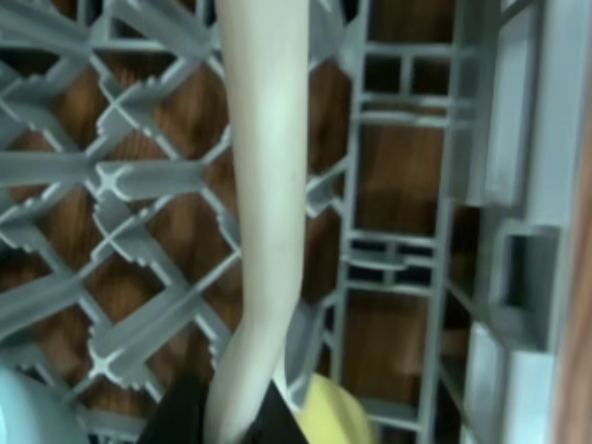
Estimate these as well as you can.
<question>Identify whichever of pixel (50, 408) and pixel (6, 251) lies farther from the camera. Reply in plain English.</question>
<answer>Farther: pixel (6, 251)</answer>
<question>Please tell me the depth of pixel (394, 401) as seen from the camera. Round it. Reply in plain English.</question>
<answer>0.24 m from the camera.</answer>
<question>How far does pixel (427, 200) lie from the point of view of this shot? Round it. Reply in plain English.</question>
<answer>Maybe 0.23 m.</answer>
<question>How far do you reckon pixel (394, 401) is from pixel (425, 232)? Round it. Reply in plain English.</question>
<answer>Around 0.07 m, point to point.</answer>
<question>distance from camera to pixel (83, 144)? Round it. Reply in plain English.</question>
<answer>About 0.25 m.</answer>
